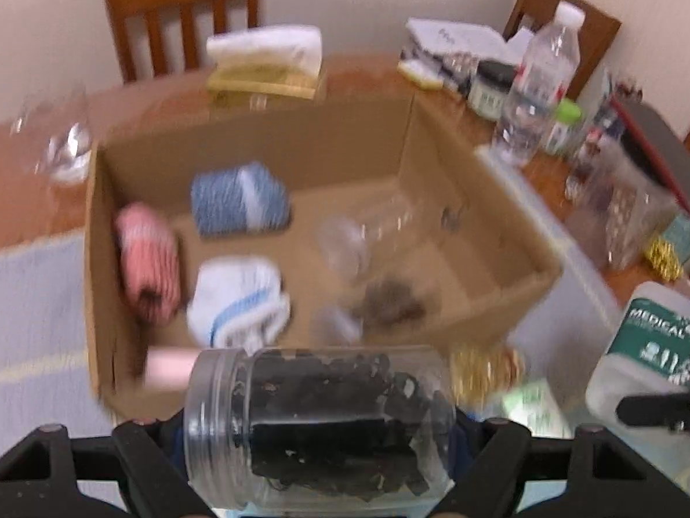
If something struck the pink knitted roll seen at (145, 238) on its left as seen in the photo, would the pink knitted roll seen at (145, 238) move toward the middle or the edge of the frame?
the middle
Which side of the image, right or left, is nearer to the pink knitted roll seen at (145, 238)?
left
